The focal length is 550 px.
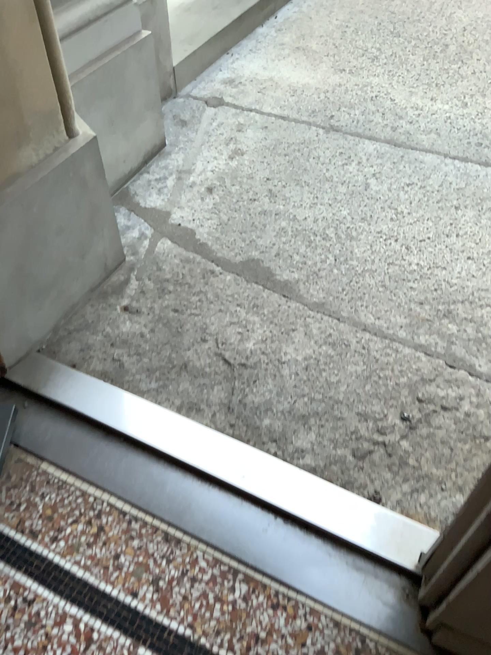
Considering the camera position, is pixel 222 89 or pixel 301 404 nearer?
pixel 301 404

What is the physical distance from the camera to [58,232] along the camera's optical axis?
5.07ft

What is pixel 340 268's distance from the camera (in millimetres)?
1898

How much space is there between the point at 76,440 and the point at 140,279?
0.63 metres

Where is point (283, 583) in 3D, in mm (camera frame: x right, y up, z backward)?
(86, -574, -1196)

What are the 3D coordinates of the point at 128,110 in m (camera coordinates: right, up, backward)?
(-0.44, 0.79, -2.06)

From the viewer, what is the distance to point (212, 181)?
2.26m

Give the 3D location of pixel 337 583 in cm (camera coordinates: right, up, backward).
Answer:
(20, -57, -119)

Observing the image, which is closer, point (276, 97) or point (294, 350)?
point (294, 350)

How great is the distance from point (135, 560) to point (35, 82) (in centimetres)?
116

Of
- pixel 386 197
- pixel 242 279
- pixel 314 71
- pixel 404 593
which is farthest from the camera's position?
pixel 314 71

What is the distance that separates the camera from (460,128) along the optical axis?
2.52m

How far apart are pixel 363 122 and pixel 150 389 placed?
1.71 meters

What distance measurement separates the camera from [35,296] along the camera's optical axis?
1537mm

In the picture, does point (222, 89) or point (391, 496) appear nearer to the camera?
point (391, 496)

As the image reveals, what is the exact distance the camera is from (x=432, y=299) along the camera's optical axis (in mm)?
1790

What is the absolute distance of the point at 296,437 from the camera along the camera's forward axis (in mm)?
1440

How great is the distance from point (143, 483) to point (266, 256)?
36.7 inches

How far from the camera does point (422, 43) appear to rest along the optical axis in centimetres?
317

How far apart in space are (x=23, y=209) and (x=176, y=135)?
1281mm

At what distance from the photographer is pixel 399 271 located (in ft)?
6.18

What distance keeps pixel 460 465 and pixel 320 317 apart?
0.60m

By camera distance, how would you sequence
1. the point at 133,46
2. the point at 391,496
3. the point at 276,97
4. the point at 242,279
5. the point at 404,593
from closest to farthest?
the point at 404,593, the point at 391,496, the point at 242,279, the point at 133,46, the point at 276,97
